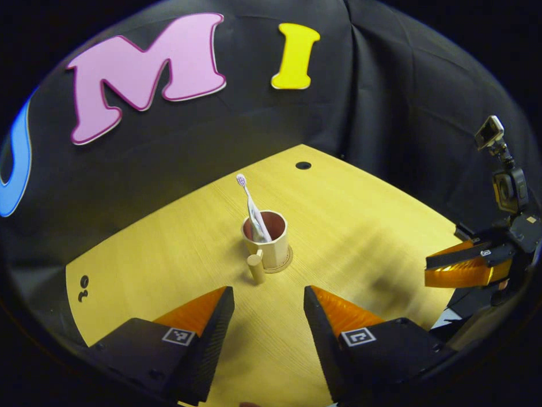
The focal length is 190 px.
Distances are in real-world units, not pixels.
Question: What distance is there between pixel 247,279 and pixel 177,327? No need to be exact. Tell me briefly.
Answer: approx 28 cm

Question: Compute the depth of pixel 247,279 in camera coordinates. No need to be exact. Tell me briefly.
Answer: 33 cm from the camera.

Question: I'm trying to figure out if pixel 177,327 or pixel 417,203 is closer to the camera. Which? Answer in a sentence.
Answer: Pixel 177,327 is in front.

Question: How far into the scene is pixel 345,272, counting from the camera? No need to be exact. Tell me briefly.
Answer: About 32 cm from the camera.

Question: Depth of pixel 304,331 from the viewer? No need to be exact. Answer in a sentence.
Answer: The camera is 24 cm from pixel 304,331.

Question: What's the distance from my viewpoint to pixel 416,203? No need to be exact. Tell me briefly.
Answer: Somewhere near 46 cm.

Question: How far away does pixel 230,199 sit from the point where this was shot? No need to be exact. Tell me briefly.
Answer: Roughly 52 cm from the viewpoint.

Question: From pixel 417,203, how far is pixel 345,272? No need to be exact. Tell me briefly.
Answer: About 38 cm apart.

